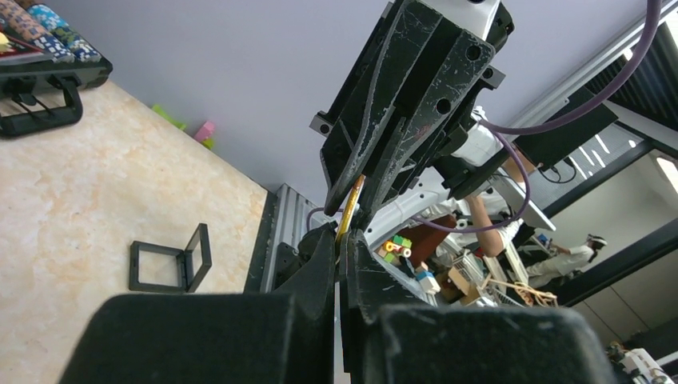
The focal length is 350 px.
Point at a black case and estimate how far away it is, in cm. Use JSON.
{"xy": [29, 80], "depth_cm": 44.9}
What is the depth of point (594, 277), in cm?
380.5
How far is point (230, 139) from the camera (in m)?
0.799
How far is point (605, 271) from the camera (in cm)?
376.3
